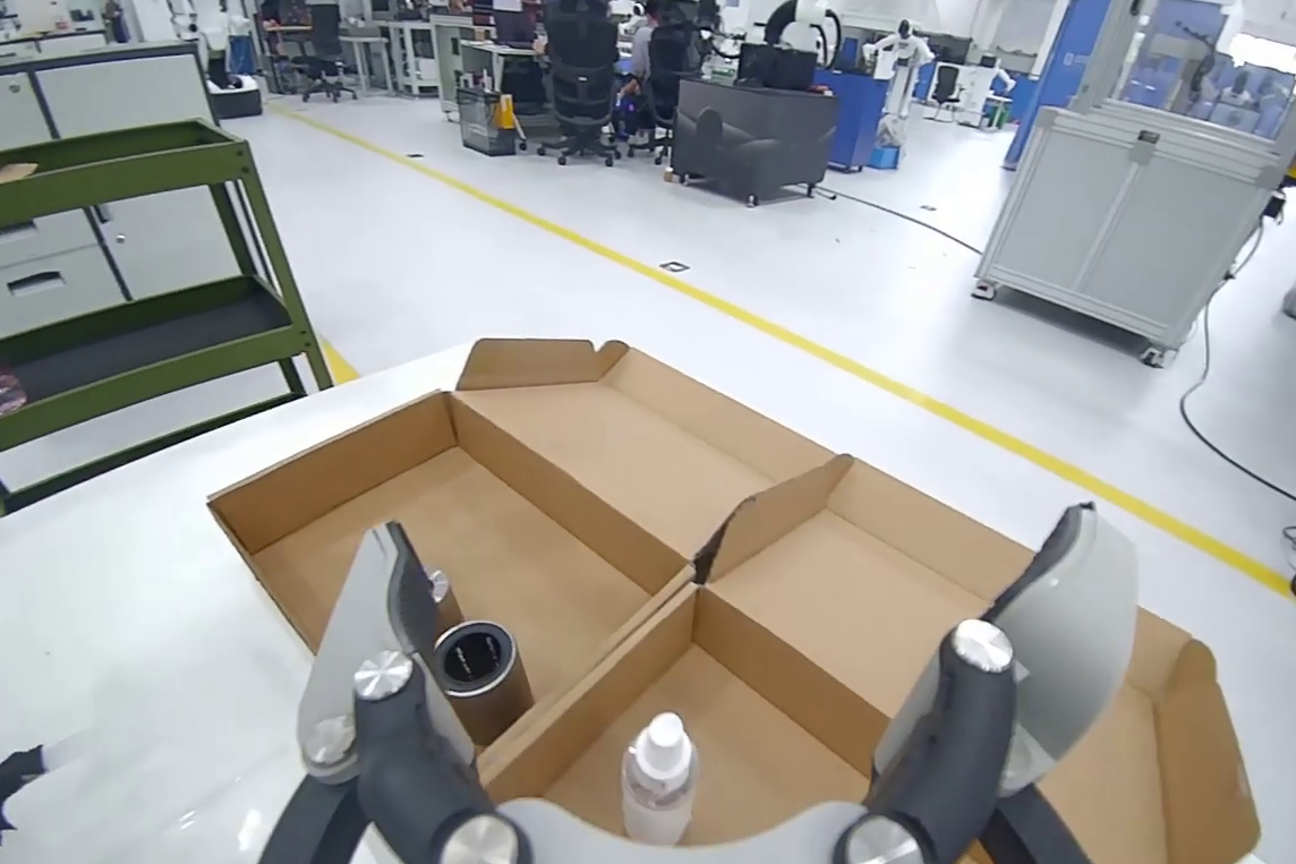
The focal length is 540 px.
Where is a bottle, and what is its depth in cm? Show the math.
Location: (657, 777)
Edges: (620, 779), (697, 779)
Size in pixels = 697 - 620 = 77 px
True size: about 3.7 cm
Depth = focal length * true size / size in pixels = 540 * 3.7 / 77 = 25.9 cm
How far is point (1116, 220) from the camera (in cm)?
202.1
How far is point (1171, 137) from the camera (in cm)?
180.2
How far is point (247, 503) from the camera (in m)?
0.424
